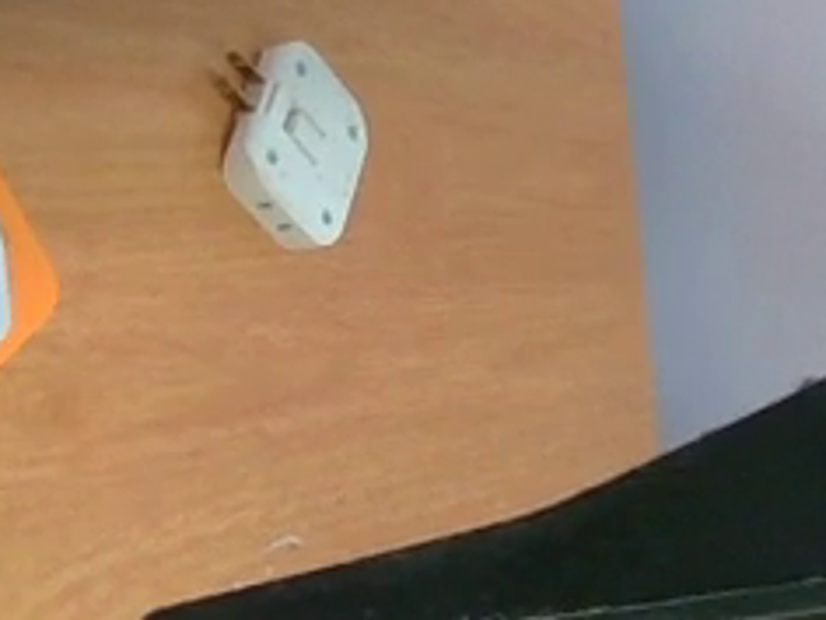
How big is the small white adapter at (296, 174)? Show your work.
Actual span ~ 7.2 cm
Endpoints: (291, 43), (299, 246)
Apparent span = sqrt((299 - 291)**2 + (246 - 43)**2) = 203 px
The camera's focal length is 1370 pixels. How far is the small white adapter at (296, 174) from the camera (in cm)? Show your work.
Depth = focal length * actual span / apparent span = 1370 * 7.2 / 203 = 48.6 cm
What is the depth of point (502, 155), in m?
0.652
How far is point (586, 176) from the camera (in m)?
0.733
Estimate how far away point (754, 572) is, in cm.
9.8
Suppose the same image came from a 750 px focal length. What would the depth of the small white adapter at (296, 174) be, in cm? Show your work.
Depth = focal length * actual span / apparent span = 750 * 7.2 / 203 = 26.6 cm
